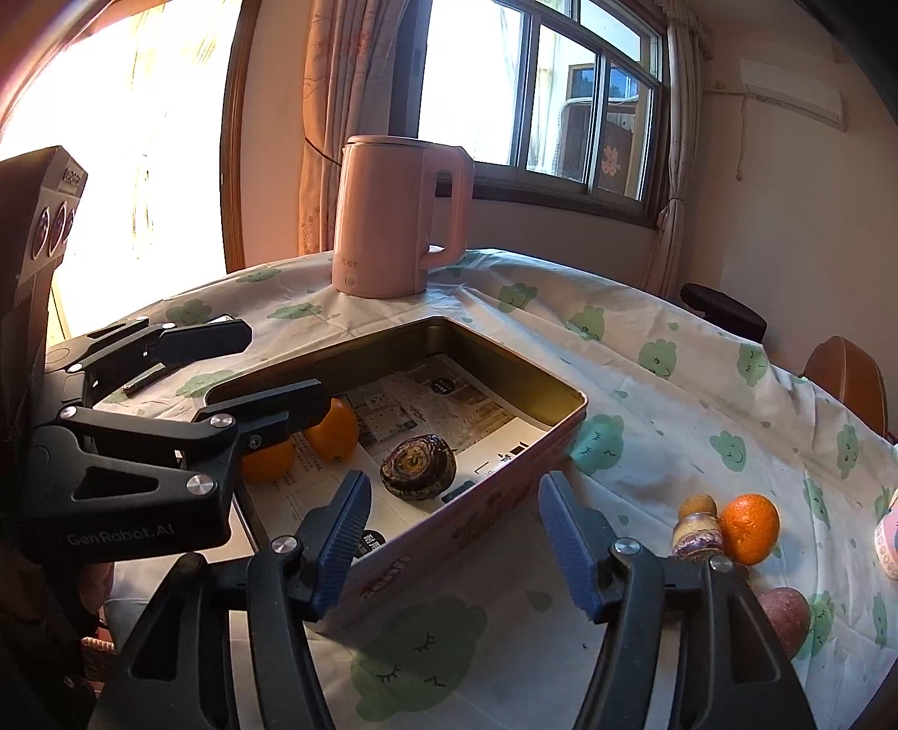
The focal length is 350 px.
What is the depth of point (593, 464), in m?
0.215
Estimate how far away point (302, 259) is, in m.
0.477
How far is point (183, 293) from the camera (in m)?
0.347
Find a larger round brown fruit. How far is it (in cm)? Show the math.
Position in the image: (419, 467)
Edge pixels: (385, 486), (452, 452)
Size in the image = √((452 - 385)² + (486 - 452)²) = 75 px
Physical size ≈ 4.0 cm
Depth = focal length × physical size / size in the image = 350 × 4.0 / 75 = 18.7 cm
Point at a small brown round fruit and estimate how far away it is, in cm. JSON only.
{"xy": [700, 503], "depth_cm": 15.9}
